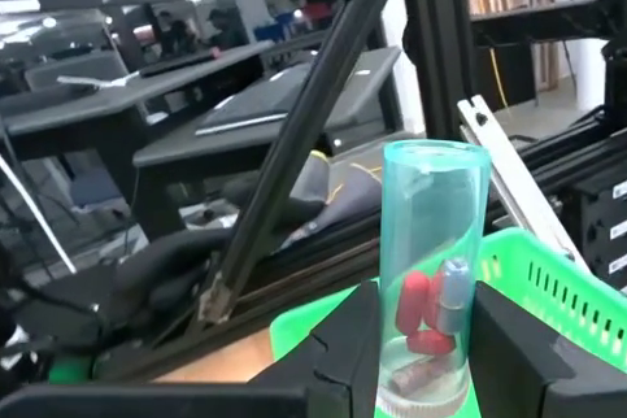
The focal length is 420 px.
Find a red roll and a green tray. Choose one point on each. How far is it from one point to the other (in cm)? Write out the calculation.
Red roll: pixel (416, 282), depth ≈ 8.8 cm
Green tray: pixel (583, 308), depth ≈ 19.7 cm
Difference across the image ≈ 9.4 cm
Depth difference = 19.7 − 8.8 = 10.9 cm
Total distance = √(difference across the image² + depth difference²) = √(9.4² + 10.9²) = 14.4 cm
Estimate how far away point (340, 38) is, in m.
0.246
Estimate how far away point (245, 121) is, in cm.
58.8
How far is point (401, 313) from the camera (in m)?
0.090
